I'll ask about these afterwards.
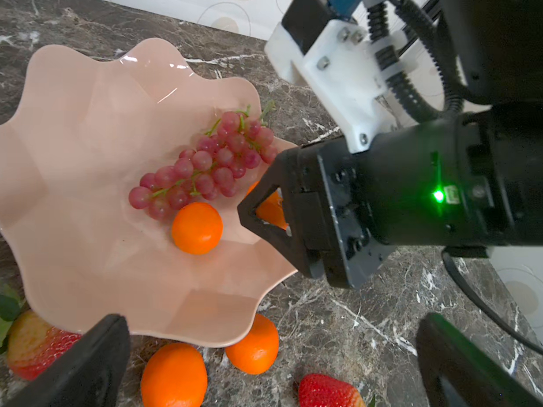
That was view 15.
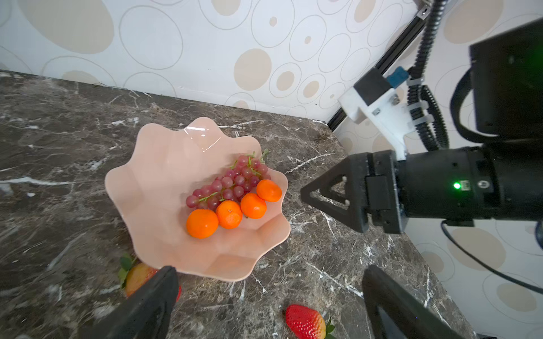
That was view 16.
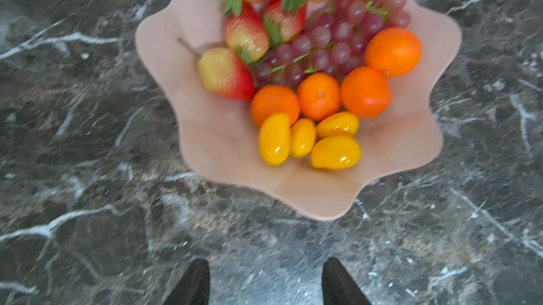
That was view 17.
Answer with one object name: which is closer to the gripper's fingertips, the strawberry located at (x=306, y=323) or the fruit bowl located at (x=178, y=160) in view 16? strawberry
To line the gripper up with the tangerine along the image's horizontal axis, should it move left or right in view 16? left
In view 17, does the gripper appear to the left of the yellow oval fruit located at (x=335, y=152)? yep
